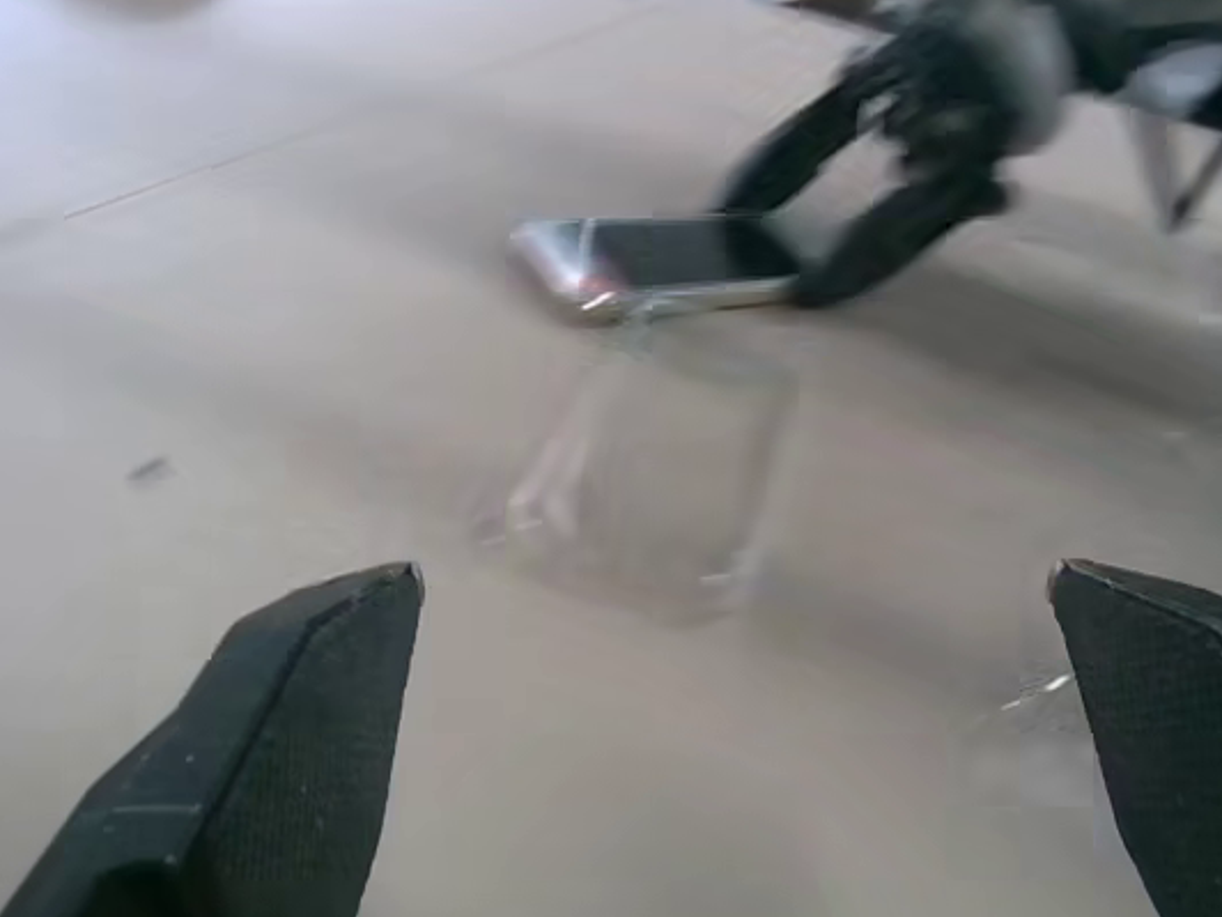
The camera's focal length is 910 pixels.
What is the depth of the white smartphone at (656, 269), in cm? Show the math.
Real span: about 9.5 cm
Edge pixels: (532, 272), (800, 267)
Span in pixels = sqrt((800 - 532)^2 + (272 - 267)^2) = 268 px
Depth = focal length * real span / span in pixels = 910 * 9.5 / 268 = 32.3 cm
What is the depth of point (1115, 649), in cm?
8.6
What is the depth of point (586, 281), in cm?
29.2
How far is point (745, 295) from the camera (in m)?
0.31
